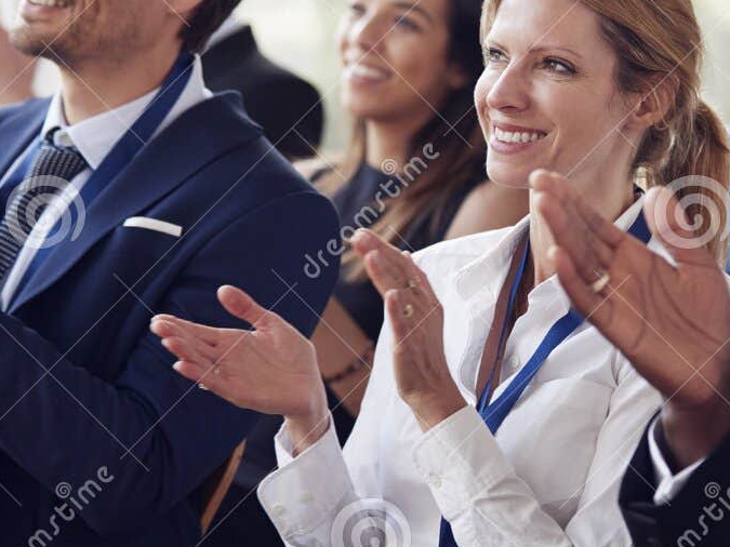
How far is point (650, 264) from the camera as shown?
3041 mm

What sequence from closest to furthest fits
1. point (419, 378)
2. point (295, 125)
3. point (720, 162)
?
point (419, 378), point (720, 162), point (295, 125)

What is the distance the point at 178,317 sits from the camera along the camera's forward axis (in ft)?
14.8

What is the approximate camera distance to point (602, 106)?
4.38m

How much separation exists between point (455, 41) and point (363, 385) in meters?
1.14

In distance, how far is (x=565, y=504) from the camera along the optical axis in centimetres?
400

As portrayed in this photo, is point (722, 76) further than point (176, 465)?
Yes

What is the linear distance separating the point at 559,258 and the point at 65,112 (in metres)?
2.17

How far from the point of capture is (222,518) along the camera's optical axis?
546cm

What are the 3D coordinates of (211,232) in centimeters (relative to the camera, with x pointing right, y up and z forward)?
(-20, 5, 465)

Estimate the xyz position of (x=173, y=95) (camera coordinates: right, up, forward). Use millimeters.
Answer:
(-273, 254, 5024)

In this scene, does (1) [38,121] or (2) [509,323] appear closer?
(2) [509,323]

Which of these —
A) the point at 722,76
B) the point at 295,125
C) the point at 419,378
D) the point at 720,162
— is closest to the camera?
the point at 419,378

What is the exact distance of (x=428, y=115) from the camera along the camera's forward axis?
6.94m

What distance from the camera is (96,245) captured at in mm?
4687

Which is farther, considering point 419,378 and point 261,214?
point 261,214

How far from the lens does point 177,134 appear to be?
488 cm

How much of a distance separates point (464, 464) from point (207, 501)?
0.96 metres

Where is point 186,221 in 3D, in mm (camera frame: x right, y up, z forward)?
(-238, 70, 4687)

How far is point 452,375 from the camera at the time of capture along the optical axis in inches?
165

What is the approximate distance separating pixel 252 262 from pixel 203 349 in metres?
0.75

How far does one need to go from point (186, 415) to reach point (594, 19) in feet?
2.40

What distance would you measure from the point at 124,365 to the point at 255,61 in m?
2.98
